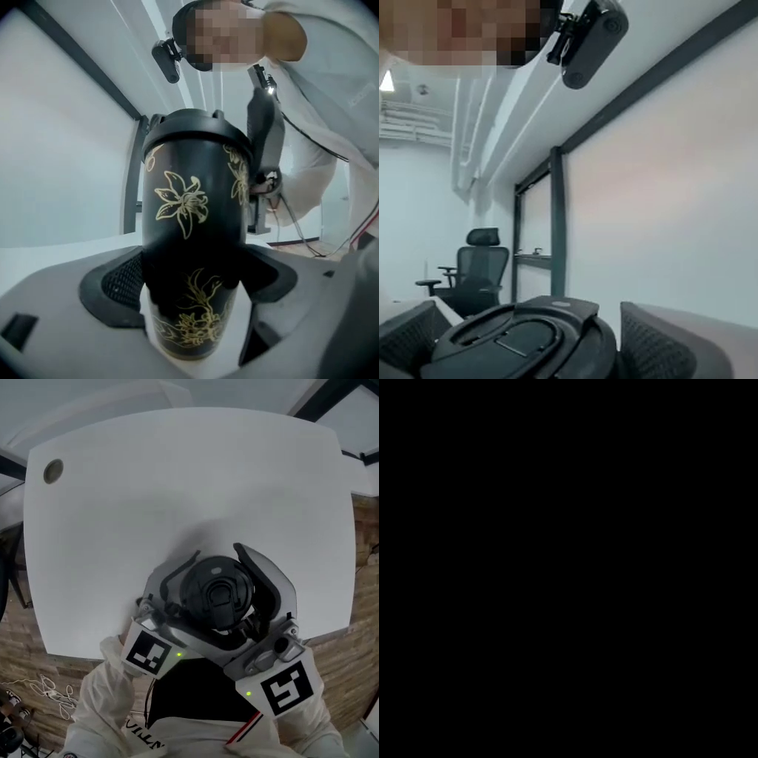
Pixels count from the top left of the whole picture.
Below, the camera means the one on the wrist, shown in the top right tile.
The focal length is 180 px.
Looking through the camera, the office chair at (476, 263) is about 1.35 m away.
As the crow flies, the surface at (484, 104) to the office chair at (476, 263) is 1.29 m.
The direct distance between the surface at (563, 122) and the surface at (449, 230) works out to 2.40 m.
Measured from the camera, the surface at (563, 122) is 1.24 m away.
